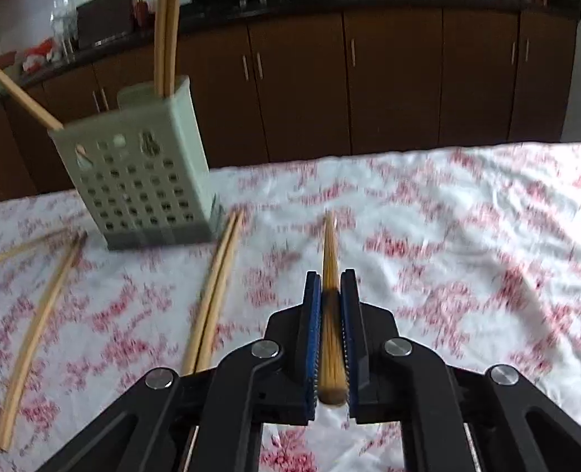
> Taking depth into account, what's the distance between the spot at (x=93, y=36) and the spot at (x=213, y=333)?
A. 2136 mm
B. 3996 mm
A. 2136 mm
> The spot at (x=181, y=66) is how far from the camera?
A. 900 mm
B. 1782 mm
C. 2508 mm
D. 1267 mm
D. 1267 mm
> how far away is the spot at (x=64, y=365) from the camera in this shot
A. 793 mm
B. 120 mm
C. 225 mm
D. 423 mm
C. 225 mm
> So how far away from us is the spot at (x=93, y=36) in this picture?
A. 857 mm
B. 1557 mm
B. 1557 mm
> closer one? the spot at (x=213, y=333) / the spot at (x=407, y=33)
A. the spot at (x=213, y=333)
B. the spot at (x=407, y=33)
A. the spot at (x=213, y=333)
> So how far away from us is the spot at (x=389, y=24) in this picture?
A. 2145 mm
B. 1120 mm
B. 1120 mm
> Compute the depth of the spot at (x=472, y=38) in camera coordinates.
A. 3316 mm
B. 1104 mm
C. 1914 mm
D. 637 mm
B. 1104 mm
